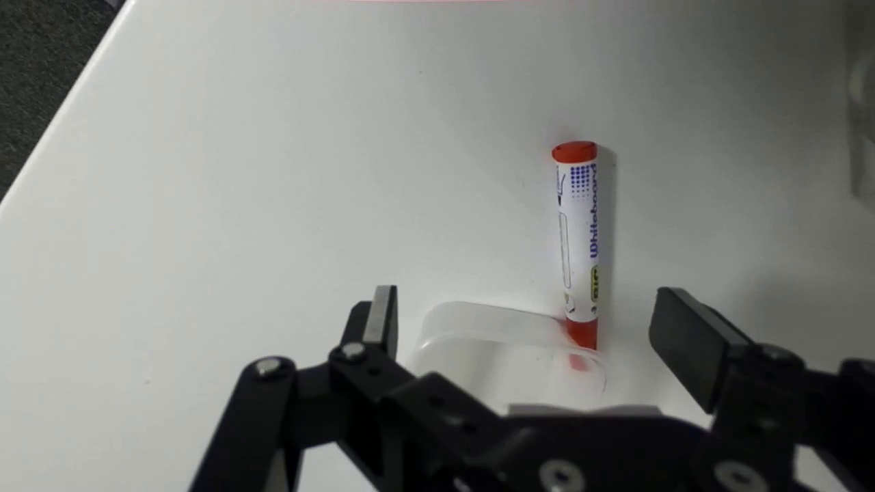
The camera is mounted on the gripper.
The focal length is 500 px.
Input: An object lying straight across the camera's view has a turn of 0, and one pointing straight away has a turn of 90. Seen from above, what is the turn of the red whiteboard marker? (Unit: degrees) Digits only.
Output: 81
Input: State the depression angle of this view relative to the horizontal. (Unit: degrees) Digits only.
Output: 66
